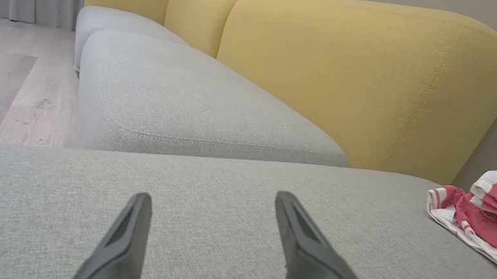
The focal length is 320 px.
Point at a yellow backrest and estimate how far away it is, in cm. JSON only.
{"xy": [393, 72], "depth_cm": 68.4}
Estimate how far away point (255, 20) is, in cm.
124.9
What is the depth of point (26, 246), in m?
0.187
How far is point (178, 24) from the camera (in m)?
2.095
